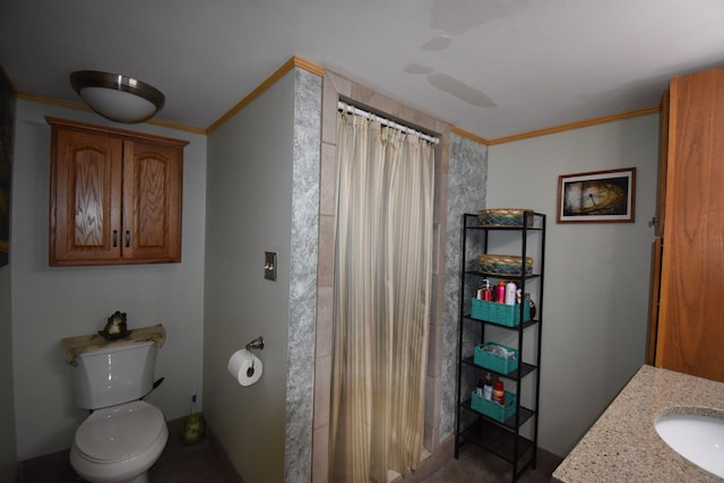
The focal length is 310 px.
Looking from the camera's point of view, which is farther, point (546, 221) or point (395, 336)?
point (546, 221)

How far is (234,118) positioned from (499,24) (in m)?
1.59

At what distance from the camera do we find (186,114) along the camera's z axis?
6.88 ft

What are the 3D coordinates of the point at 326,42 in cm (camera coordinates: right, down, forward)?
(-15, -82, 126)

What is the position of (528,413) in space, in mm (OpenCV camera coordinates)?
(1212, 1249, 2227)

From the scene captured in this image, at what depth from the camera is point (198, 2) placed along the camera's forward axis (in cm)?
106

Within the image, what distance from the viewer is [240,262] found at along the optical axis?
1.89 meters

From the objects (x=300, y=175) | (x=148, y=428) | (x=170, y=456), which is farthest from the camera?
(x=170, y=456)

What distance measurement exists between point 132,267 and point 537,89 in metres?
2.83

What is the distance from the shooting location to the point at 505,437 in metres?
2.41

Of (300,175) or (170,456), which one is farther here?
(170,456)

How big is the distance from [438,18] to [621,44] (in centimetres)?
78

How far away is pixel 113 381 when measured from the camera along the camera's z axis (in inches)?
76.0

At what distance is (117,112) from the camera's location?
5.16 feet

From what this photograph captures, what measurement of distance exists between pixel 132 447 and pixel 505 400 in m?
2.28

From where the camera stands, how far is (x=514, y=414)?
219 cm

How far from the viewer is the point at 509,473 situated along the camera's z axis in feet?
6.84

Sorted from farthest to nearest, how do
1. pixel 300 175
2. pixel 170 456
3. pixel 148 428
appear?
1. pixel 170 456
2. pixel 148 428
3. pixel 300 175

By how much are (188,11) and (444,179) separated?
1.60m

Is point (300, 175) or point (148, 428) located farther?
point (148, 428)

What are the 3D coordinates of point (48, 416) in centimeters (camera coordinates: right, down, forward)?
(-200, 111, 195)

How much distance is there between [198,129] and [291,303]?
179cm

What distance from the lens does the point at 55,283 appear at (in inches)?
77.3
